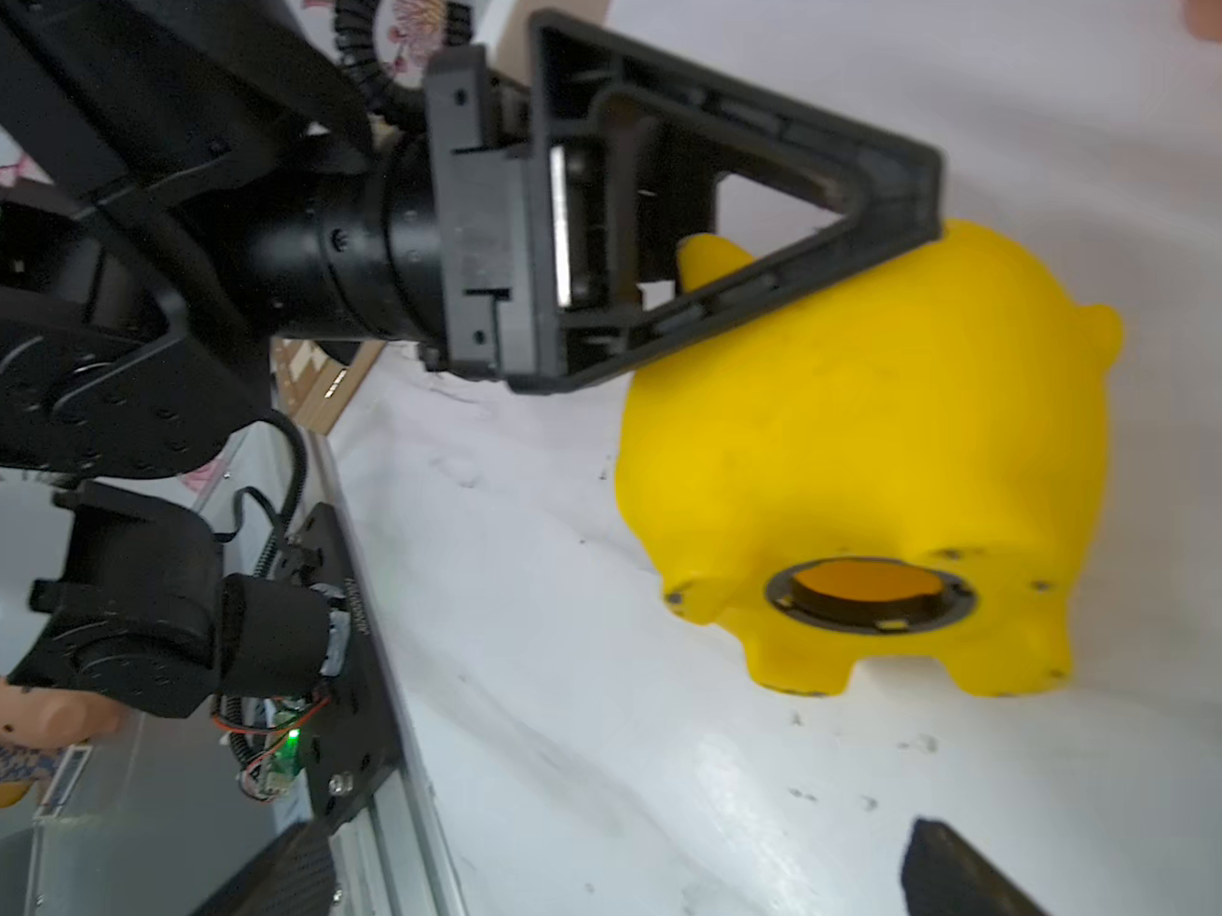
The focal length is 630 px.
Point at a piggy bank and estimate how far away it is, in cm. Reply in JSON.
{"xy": [859, 479], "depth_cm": 11.7}
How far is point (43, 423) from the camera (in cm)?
16.8
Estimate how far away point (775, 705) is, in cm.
20.9
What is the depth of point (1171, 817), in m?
0.145
